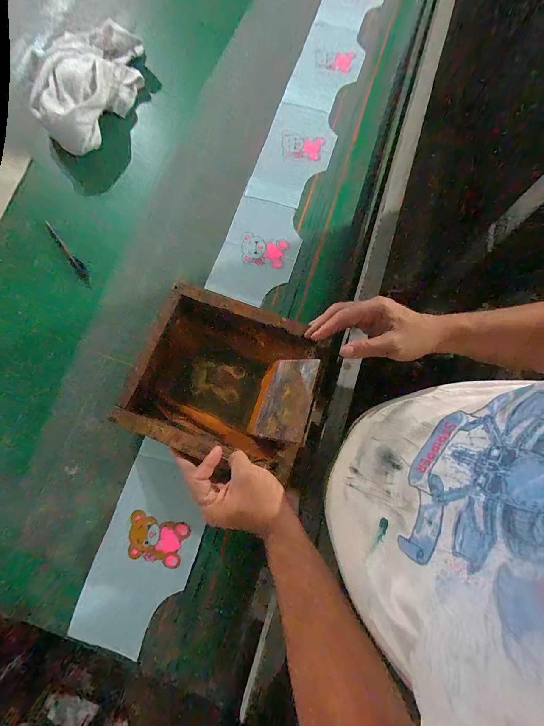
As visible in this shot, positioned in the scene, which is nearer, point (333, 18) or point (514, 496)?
point (514, 496)

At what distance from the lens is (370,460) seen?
318mm

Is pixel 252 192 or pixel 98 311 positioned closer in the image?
pixel 98 311

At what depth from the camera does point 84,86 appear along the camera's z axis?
55.4 cm

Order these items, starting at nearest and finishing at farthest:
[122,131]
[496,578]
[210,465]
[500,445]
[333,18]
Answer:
[496,578], [500,445], [210,465], [122,131], [333,18]

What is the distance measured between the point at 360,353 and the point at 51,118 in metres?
0.704

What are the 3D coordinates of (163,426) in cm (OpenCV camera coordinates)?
(-15.3, 9.1, 40.0)

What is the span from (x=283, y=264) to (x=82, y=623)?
611 millimetres

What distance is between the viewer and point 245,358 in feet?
1.528

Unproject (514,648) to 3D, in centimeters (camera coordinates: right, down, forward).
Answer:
(13.0, 15.4, 15.7)

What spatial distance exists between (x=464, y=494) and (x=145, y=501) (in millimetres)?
398

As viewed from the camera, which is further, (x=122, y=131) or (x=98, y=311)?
(x=122, y=131)

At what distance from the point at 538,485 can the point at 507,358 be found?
219 mm

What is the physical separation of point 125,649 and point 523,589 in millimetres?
474

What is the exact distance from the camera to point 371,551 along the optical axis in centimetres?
27.2

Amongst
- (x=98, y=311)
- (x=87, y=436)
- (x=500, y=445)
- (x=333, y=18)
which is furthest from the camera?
(x=333, y=18)

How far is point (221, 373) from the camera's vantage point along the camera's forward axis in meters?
0.465

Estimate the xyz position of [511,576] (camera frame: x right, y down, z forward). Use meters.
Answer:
(0.146, 0.132, 0.181)

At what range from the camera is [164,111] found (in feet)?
2.207

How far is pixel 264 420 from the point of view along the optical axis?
419 millimetres

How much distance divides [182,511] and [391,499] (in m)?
0.296

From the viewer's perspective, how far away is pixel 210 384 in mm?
461

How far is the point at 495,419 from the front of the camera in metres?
0.250
